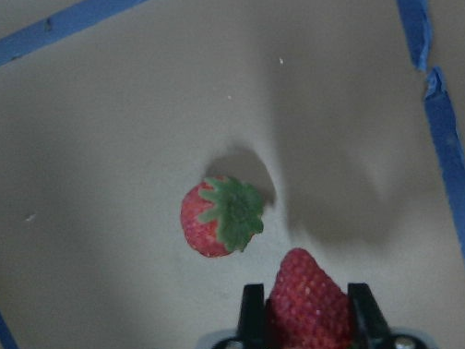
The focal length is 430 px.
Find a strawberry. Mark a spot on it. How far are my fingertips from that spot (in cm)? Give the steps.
Where the fingertips would meet: pixel (306, 310), depth ≈ 16.0 cm
Strawberry: pixel (221, 208), depth ≈ 15.6 cm
Ahead = object depth − fingertip depth = 15.6 − 16.0 = -0.4 cm
Right of the fingertips ≈ -3.1 cm
Down from the fingertips ≈ -3.9 cm
Total distance = √(ahead² + right² + down²) = √((-0.4)² + (-3.1)² + (-3.9)²) = 5.0 cm
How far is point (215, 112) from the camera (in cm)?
17.4
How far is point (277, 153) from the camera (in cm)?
17.4
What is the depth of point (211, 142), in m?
0.178
